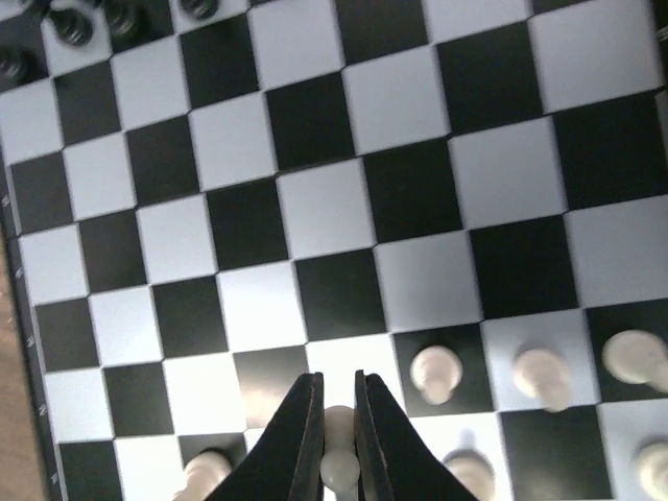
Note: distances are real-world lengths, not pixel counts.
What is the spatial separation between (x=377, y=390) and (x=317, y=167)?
0.091 metres

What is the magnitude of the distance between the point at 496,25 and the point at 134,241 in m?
0.158

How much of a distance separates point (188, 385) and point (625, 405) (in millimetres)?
157

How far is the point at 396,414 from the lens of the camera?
0.234ft

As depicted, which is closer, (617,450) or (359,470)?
(359,470)

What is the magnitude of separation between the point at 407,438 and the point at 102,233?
6.26 inches

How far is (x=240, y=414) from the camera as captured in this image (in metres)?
0.160

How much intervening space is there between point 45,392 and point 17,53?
0.150 m

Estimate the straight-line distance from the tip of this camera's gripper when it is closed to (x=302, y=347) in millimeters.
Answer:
60

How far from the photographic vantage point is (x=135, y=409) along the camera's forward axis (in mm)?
172

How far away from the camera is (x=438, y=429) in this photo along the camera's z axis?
0.143 metres

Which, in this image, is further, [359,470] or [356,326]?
[356,326]

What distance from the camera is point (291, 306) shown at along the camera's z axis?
154 millimetres

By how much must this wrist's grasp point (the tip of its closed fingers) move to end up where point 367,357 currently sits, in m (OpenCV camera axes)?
(0.011, 0.004, 0.053)

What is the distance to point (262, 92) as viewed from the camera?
6.04 inches

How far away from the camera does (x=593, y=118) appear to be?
0.129 metres

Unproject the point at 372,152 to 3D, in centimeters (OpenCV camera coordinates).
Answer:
(1.4, -3.5, 14.5)

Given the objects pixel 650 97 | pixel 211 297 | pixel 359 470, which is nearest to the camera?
pixel 359 470

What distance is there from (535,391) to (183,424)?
134mm

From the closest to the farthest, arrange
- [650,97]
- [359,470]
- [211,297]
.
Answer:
1. [359,470]
2. [650,97]
3. [211,297]

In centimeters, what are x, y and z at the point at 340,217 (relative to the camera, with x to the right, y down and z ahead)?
(0.3, -1.2, 14.8)

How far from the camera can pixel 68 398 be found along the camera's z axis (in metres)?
0.180

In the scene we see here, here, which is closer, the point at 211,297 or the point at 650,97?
the point at 650,97

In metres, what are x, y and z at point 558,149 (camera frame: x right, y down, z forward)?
(0.074, -0.033, 0.131)

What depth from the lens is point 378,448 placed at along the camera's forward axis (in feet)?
0.203

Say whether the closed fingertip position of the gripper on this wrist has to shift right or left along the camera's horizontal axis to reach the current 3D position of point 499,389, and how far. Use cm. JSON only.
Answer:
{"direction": "right", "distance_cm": 5.6}

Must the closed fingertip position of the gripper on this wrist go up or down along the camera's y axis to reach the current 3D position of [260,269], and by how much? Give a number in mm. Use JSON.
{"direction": "up", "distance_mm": 27}
